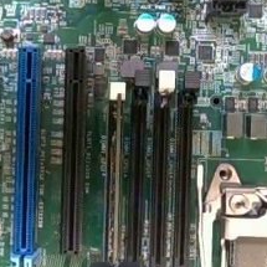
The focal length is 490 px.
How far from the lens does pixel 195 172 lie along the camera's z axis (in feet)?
0.73

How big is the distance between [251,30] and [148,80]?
57 mm

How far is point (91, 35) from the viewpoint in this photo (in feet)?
0.72

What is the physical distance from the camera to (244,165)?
22.5 cm

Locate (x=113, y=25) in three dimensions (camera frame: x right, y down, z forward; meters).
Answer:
(-0.009, -0.049, 0.222)

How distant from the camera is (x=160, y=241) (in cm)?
21.8

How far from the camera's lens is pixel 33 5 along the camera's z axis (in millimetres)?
219

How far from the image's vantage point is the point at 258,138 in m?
0.23

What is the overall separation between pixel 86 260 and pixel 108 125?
0.201 ft

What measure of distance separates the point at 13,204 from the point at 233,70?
115mm

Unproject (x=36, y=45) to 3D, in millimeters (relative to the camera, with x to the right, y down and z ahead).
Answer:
(-44, -40, 219)

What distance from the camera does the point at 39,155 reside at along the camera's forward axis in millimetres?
217

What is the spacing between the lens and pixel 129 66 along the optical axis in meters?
0.22

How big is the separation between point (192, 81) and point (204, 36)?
0.03 metres

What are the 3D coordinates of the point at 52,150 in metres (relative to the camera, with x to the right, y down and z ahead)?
(-0.036, 0.008, 0.218)

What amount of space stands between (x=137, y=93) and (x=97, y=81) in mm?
20

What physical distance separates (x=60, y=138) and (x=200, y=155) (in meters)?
0.06

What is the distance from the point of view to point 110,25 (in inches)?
8.73
